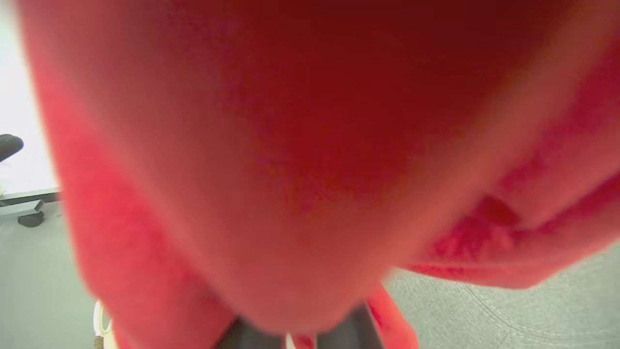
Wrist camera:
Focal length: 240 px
(1) farther from camera: the surface at (72, 330) or the surface at (562, 337)?
Solution: The surface at (72, 330) is the more distant one.
